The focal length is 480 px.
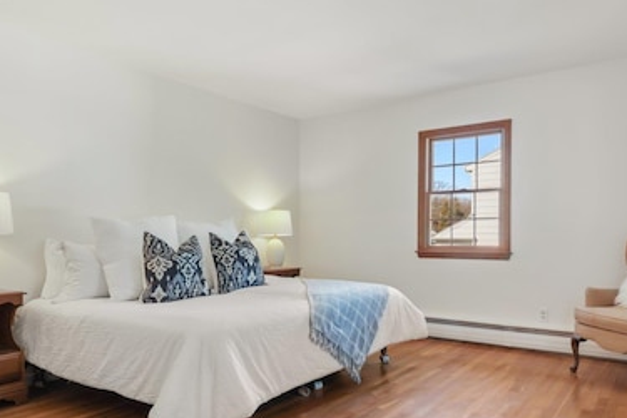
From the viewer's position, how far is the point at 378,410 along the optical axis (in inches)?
105

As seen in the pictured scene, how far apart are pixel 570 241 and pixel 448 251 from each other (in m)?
1.11

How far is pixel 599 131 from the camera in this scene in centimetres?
373

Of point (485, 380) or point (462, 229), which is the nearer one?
point (485, 380)

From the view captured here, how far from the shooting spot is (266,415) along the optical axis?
2653 mm

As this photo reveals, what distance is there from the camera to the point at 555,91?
3965mm

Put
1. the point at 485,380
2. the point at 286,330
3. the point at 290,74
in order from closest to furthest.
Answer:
the point at 286,330 → the point at 485,380 → the point at 290,74

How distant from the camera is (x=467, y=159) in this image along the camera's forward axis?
454cm

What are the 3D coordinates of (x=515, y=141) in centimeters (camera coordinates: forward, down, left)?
(416, -60, -181)

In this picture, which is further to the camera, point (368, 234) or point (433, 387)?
point (368, 234)

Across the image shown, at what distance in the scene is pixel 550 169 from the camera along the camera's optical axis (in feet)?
13.0

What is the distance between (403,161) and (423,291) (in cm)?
135

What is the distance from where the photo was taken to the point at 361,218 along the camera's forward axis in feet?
17.1

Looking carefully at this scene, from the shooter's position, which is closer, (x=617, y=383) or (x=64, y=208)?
(x=617, y=383)

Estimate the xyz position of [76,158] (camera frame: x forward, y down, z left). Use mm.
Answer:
(3768, -361, 1725)

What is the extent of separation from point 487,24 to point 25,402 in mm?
3750

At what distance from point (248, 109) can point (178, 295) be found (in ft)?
8.59

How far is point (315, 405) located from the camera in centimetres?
279

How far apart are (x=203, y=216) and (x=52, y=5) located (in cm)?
204

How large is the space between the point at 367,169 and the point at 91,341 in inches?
129

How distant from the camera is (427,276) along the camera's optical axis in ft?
15.4

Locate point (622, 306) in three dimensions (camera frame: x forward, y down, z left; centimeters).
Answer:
(312, 69, -218)

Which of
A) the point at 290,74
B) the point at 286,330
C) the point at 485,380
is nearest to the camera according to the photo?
the point at 286,330
